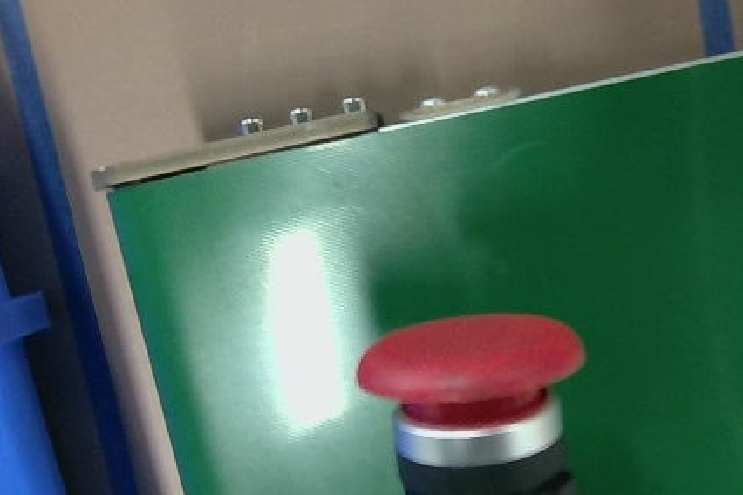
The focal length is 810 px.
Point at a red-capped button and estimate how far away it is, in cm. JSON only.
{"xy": [483, 370], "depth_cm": 14.1}
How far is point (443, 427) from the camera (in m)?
0.138
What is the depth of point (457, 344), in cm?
15.2
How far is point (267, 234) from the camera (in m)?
0.220
